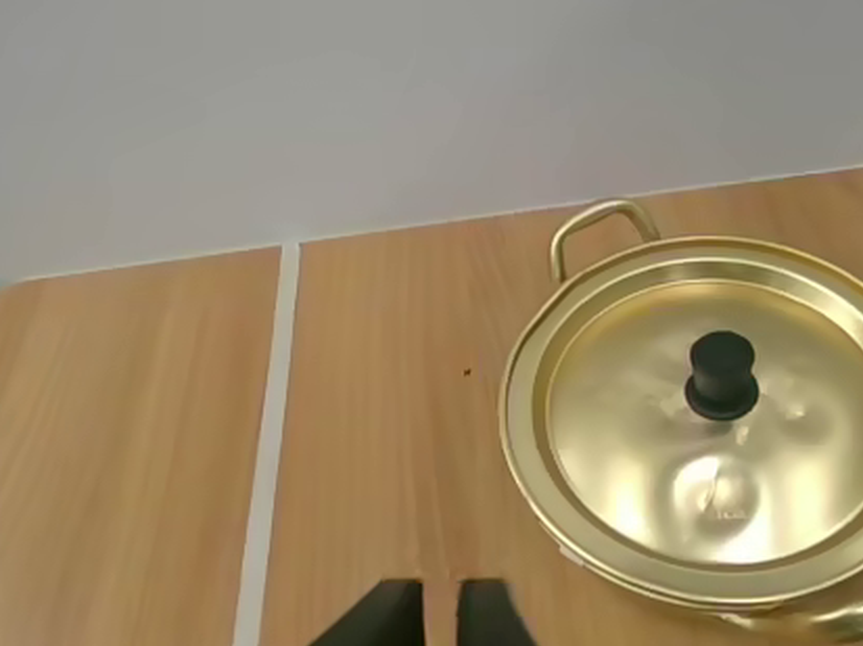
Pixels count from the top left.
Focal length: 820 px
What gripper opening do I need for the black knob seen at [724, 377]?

The black knob seen at [724, 377] is approximately 2.2 cm in width.

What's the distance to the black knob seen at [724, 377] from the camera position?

The black knob seen at [724, 377] is at a depth of 29.2 cm.

